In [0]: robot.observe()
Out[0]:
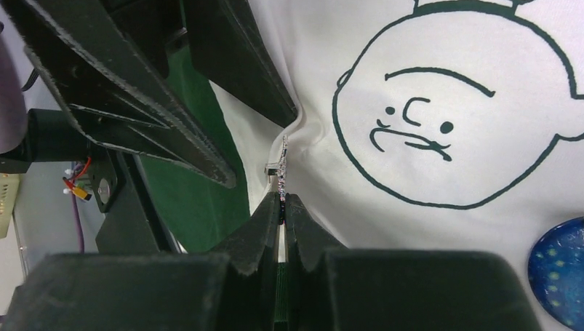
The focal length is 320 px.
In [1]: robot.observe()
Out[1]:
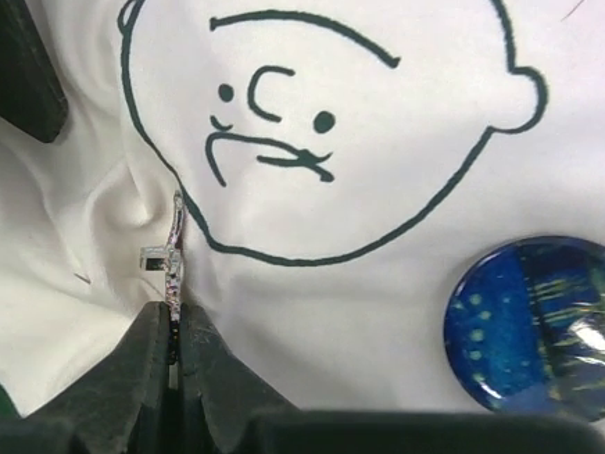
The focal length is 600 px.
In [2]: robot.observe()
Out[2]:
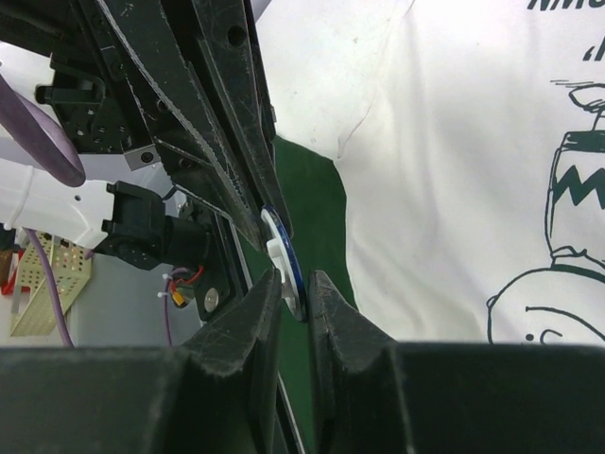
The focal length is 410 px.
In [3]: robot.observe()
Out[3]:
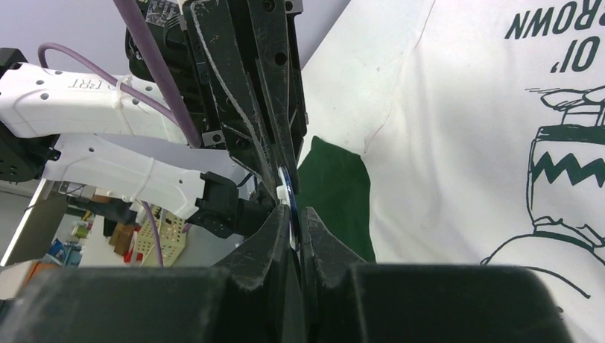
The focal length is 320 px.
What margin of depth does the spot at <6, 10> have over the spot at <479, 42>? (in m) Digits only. 0.176
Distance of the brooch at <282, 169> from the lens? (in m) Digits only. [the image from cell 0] 0.153
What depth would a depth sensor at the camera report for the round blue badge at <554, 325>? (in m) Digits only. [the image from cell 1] 0.143
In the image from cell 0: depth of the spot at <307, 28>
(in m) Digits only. 0.186
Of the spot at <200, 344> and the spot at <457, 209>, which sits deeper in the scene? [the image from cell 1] spot at <457, 209>
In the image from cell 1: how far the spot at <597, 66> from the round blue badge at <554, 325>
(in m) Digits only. 0.056
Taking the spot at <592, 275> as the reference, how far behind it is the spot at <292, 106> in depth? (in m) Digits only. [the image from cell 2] 0.262
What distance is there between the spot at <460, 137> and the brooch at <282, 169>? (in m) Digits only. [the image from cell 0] 0.080
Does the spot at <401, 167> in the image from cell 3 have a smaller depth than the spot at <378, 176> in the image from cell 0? no
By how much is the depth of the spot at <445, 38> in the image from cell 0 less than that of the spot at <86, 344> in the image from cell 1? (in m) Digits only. 0.027
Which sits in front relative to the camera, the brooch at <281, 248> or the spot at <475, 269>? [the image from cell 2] brooch at <281, 248>
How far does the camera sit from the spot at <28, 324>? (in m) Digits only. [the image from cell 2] 0.934
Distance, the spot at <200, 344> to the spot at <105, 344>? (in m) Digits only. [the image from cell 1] 0.067
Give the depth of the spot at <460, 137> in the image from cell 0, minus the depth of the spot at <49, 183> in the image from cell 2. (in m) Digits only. -0.277
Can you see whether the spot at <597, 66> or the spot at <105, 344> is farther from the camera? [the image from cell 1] spot at <105, 344>
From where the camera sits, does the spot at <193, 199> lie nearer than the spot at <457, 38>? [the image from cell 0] no
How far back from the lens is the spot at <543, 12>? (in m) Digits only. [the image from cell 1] 0.144
